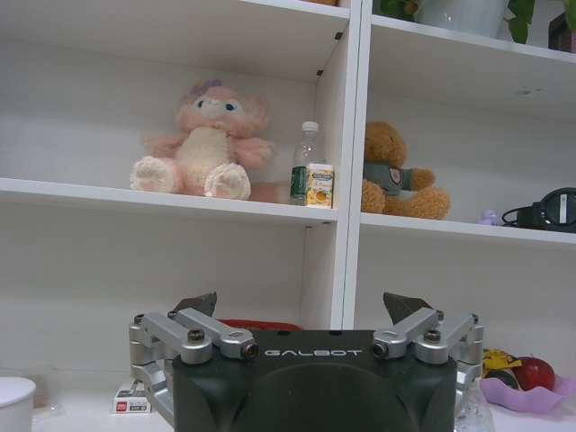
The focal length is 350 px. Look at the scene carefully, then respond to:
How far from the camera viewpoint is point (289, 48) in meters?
0.697

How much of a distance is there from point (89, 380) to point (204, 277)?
0.938 ft

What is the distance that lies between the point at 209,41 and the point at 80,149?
1.158 ft

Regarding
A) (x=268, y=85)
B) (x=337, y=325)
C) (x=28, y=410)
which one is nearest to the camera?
(x=28, y=410)

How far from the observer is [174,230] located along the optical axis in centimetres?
76.0

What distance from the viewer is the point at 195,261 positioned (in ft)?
2.502

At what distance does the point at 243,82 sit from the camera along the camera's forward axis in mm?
806

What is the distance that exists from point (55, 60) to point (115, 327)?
0.581m

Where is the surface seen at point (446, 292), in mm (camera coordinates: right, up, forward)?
(393, -180, 844)

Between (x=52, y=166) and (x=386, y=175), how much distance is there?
700 mm

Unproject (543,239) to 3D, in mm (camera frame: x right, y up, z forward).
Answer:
(467, -39, 627)

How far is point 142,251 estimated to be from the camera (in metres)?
0.747

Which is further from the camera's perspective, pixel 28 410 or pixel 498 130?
pixel 498 130

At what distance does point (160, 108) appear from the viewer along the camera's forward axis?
774 mm

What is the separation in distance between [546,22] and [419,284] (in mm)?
753

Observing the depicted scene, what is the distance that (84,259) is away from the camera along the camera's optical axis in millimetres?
728

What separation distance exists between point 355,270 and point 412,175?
311 millimetres

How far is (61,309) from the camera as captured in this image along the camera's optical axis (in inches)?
28.18

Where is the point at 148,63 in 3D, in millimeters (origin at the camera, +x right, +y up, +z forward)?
(-300, 344, 776)

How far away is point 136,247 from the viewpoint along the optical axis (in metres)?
0.746

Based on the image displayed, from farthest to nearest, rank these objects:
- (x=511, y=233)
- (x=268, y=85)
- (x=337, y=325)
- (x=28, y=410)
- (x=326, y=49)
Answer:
(x=268, y=85) > (x=326, y=49) > (x=511, y=233) > (x=337, y=325) > (x=28, y=410)

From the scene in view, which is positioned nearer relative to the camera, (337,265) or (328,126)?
(337,265)

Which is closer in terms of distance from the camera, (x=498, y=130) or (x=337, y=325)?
(x=337, y=325)
